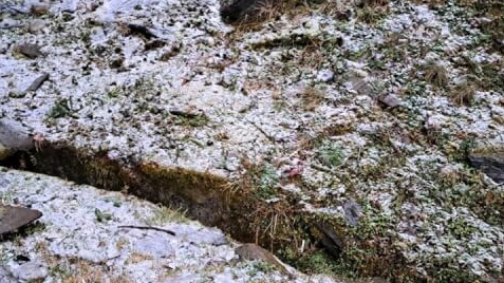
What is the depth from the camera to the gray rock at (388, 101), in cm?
491.4
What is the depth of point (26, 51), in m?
6.082
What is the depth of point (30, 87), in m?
5.539
